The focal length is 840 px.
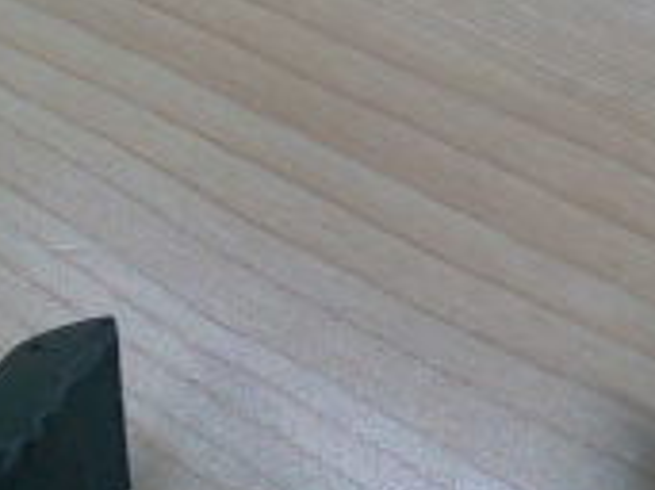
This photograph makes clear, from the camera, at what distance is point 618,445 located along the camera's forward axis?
0.107 metres

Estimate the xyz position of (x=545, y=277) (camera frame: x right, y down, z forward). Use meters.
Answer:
(0.032, 0.005, 0.122)

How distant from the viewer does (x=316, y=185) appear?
0.131m

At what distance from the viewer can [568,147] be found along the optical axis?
0.135 metres

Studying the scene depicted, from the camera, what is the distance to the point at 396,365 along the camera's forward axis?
0.114 metres

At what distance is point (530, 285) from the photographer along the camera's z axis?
121mm

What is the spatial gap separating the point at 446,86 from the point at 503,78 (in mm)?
10

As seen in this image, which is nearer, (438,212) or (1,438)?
(1,438)

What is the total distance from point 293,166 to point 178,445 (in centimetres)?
4.9

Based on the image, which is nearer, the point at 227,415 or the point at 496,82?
the point at 227,415

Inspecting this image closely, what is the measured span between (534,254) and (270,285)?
0.039 metres

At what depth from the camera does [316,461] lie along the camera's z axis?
0.106 metres

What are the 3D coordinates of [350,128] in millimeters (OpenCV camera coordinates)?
(4, -19, 138)

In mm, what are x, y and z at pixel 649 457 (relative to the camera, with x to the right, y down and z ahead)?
(42, 28, 106)

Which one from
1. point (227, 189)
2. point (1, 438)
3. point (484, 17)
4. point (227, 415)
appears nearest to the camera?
point (1, 438)

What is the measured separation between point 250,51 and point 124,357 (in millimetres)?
60

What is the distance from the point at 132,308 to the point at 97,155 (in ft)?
0.097

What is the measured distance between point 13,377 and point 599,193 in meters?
0.092

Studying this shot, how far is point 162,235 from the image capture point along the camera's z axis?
0.126 metres

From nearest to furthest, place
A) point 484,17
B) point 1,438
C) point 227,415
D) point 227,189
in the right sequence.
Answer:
1. point 1,438
2. point 227,415
3. point 227,189
4. point 484,17

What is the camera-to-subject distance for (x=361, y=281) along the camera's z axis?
0.121m

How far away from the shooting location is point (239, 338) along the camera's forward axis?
11.6cm
